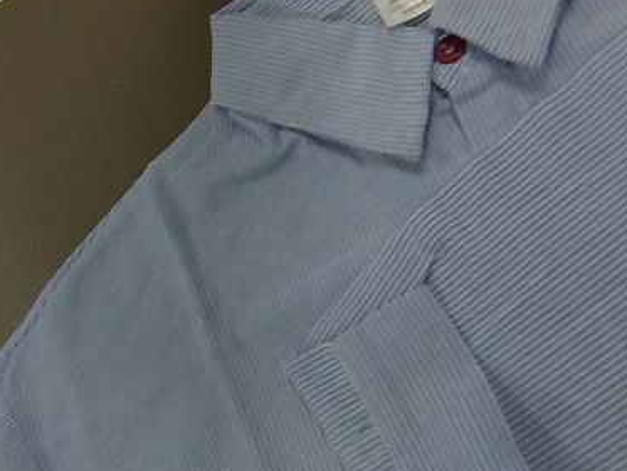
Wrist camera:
What's the camera depth reading for point column 548, row 439? Measure in cm.
Answer:
26.6
From the camera, how far is point column 313, row 418? Measure in cm.
Answer:
31.1
How much distance separates the camera from point column 567, row 461? Measure in cm.
Answer:
26.2
How far is point column 210, row 132 from me, looking through this camera? Measure in cm.
Answer:
36.1
